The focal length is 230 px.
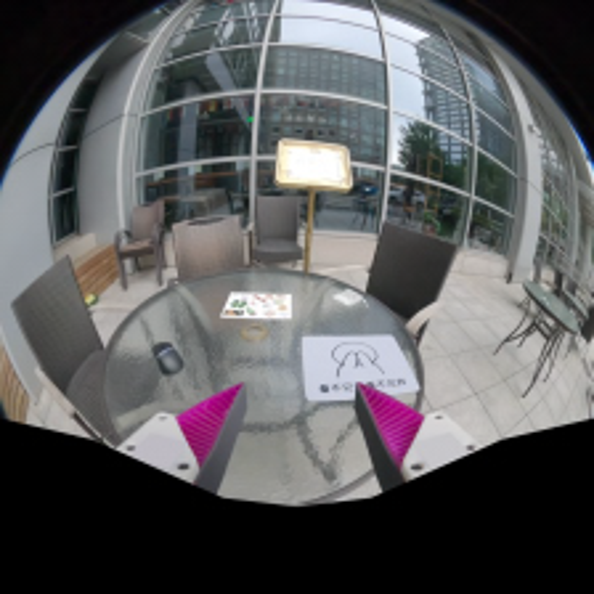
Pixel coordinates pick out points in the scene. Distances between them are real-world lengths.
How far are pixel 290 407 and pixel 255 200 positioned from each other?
258.1 cm

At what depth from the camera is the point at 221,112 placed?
2.272 m

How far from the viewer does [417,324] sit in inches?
32.90

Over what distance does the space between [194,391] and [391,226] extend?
4.466ft

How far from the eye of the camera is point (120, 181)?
2068mm

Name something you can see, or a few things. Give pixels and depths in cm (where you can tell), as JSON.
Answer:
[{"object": "round glass worktop", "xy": [147, 359]}, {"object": "tall glass-fronted building", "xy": [293, 94]}, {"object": "stand", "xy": [314, 173], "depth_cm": 115.9}, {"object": "white printed mat", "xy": [354, 364], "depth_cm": 52.7}]

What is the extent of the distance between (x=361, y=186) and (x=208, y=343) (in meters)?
3.122

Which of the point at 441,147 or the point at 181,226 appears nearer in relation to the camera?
the point at 181,226

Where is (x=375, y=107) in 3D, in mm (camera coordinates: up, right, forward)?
(2613, 1073, 2237)

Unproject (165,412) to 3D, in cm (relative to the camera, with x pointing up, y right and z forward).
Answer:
(-23.3, -26.5, 36.6)

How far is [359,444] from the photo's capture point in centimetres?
33.9

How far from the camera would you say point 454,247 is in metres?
1.027

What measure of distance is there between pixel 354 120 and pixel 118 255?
11.367 feet

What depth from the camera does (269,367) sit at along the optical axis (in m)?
0.512

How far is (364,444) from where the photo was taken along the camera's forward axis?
33.8 cm

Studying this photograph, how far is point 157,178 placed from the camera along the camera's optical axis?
263.5cm

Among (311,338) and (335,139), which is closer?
(311,338)

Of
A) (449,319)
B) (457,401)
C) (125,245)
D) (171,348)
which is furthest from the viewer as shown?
(125,245)
